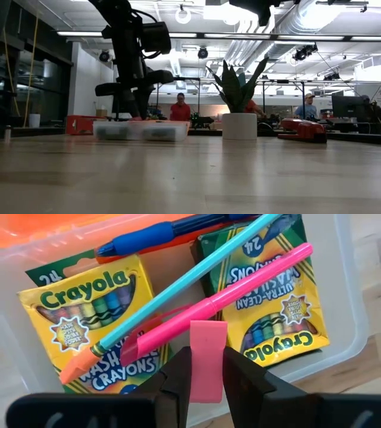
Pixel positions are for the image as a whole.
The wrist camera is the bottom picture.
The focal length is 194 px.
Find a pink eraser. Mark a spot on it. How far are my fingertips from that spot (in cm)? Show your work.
Where the fingertips would meet: pixel (209, 356), depth ≈ 11.0 cm
Pink eraser: pixel (207, 360), depth ≈ 10.1 cm
Ahead = object depth - fingertip depth = 10.1 - 11.0 = -0.9 cm
Right of the fingertips ≈ -0.2 cm
Down from the fingertips ≈ 0.0 cm
Straight-line distance = √(ahead² + right² + down²) = √((-0.9)² + (-0.2)² + 0.0²) = 0.9 cm
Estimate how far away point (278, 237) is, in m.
0.131
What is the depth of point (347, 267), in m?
0.170
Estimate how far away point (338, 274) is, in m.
0.170
